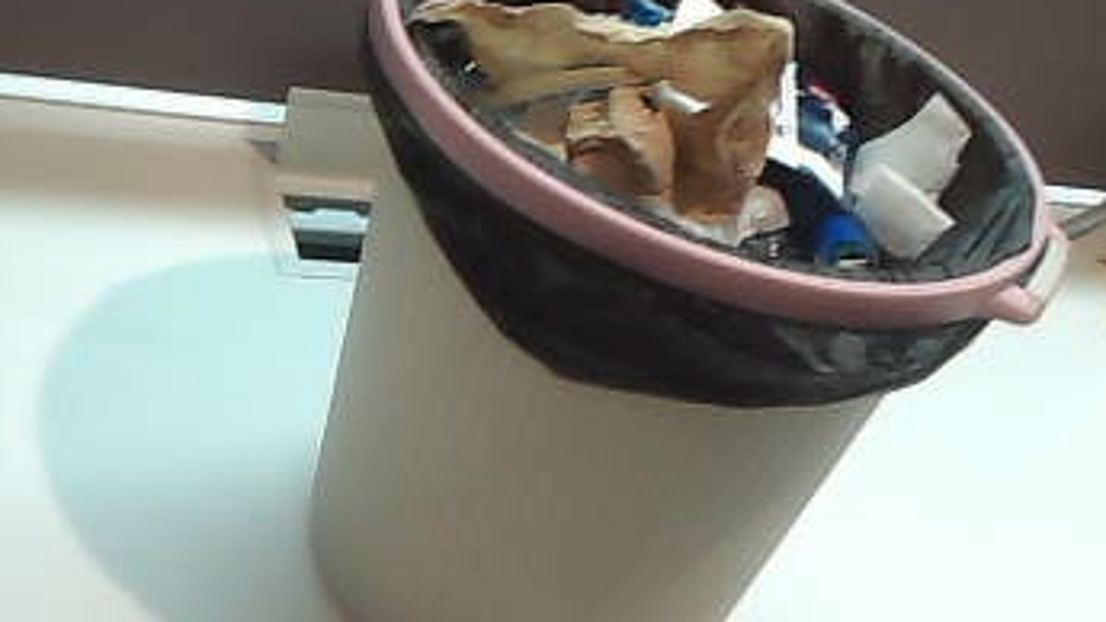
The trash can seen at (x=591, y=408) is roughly 0.221 m across.
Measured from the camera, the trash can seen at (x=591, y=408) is 0.482 m away.
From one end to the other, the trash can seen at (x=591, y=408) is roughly 0.317 m.
